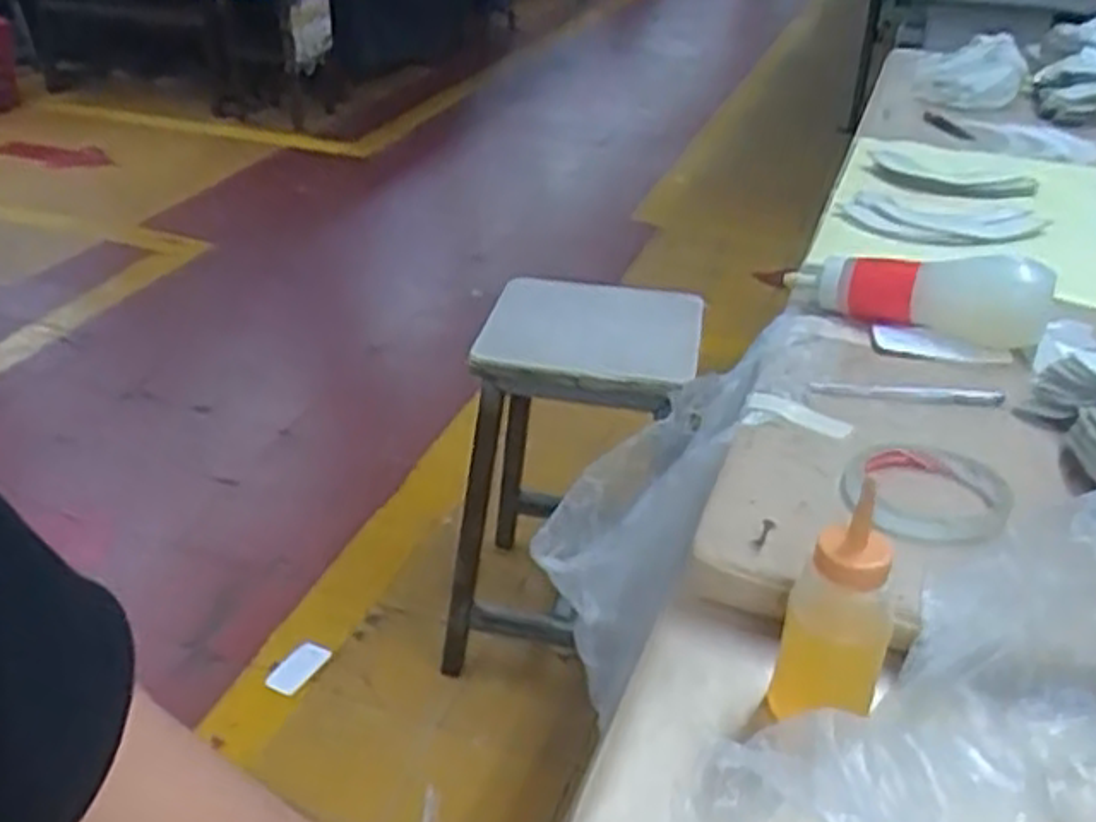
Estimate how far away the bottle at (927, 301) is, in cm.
89.2
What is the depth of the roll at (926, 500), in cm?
67.1
